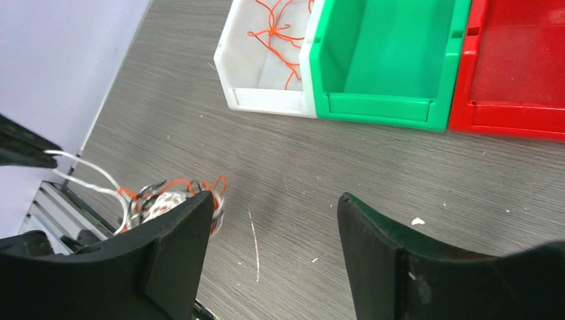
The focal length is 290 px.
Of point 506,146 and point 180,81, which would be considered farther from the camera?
point 180,81

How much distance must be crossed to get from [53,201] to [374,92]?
0.622 meters

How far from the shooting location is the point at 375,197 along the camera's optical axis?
0.283 m

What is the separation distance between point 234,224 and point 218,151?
104 millimetres

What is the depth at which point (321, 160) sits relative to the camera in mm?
319

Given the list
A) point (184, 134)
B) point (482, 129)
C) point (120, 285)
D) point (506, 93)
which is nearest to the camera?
point (120, 285)

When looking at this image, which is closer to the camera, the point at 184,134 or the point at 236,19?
the point at 236,19

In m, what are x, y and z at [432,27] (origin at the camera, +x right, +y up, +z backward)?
(0.159, 0.141, -0.295)

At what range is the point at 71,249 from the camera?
46.6cm

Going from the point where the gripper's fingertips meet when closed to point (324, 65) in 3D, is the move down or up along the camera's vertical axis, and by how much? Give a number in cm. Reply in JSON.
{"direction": "up", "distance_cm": 11.1}

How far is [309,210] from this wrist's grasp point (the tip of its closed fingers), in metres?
0.170

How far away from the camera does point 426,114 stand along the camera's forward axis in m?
0.242

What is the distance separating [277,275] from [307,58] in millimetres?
225

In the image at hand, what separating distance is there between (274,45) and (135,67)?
311 mm

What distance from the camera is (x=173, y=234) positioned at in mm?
98

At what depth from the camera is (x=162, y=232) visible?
91 mm

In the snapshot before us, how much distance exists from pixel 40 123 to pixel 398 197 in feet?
2.190

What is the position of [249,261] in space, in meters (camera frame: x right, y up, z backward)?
(-0.034, -0.112, -0.331)

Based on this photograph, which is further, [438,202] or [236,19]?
[236,19]

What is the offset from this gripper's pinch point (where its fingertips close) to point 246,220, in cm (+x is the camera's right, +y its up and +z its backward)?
(-3.6, -5.0, -19.7)

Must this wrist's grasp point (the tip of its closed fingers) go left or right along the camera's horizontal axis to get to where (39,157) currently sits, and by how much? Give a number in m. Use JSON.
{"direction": "left", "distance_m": 0.165}

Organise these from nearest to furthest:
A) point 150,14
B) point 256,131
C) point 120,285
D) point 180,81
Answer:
point 120,285
point 256,131
point 180,81
point 150,14

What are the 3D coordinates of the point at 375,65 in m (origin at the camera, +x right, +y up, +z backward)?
(0.106, 0.107, -0.315)

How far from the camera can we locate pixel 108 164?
0.509 meters

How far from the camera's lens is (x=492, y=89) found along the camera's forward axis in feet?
0.839

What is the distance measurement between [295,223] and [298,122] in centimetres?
11.9

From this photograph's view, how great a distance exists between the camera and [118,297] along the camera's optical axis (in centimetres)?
6.5
